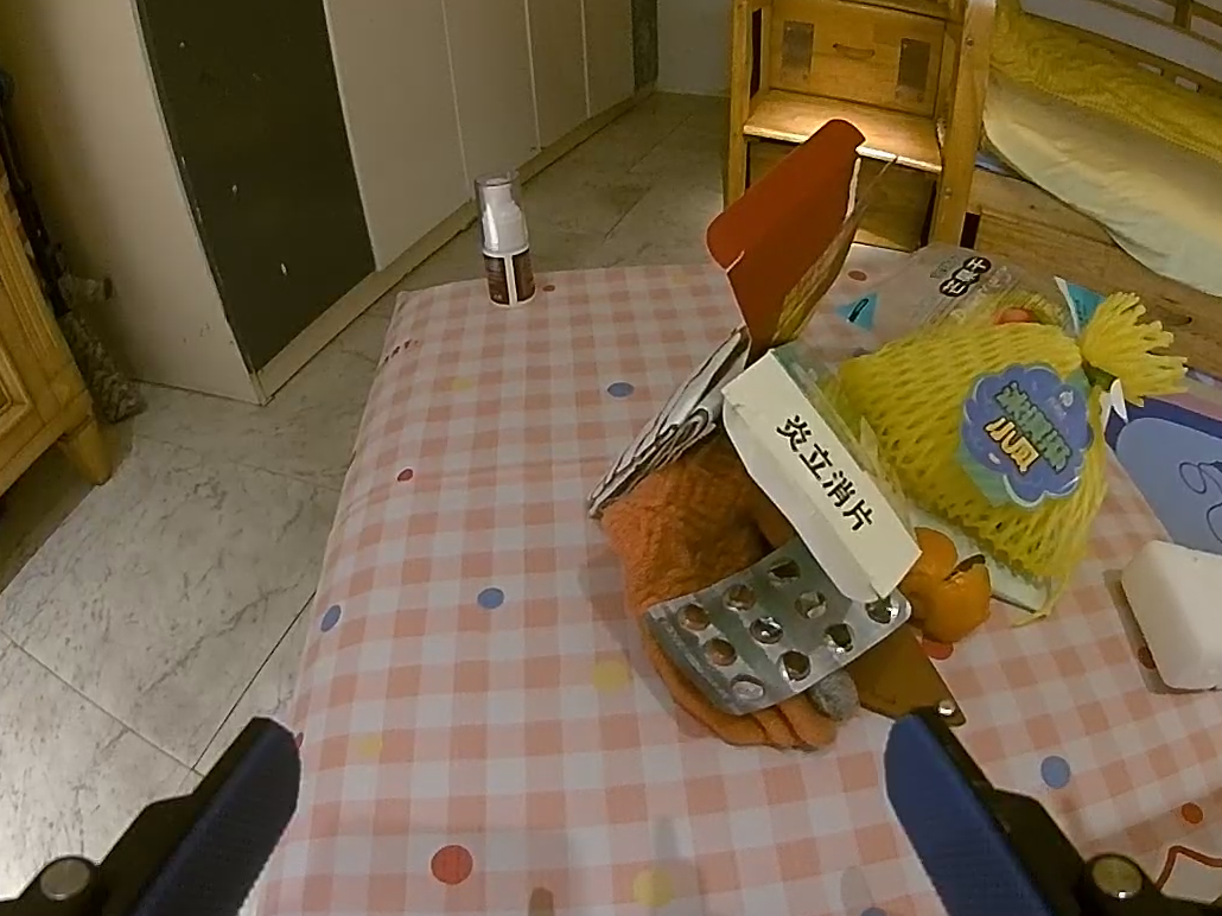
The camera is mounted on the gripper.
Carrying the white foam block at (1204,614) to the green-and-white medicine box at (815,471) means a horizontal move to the left in the frame.
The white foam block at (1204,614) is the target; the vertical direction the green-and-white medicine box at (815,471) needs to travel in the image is down.
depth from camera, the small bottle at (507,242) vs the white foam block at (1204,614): farther
